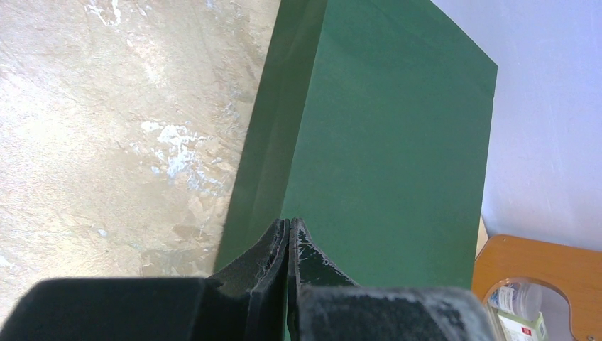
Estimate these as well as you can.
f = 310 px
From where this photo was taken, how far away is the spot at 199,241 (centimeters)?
24.1 cm.
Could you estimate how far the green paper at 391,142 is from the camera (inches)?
9.5 in.
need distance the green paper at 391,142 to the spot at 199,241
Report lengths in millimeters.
171 mm.
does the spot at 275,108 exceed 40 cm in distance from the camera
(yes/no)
No.
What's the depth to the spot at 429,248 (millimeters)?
268 mm.
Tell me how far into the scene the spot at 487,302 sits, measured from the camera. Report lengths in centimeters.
48.9 cm.
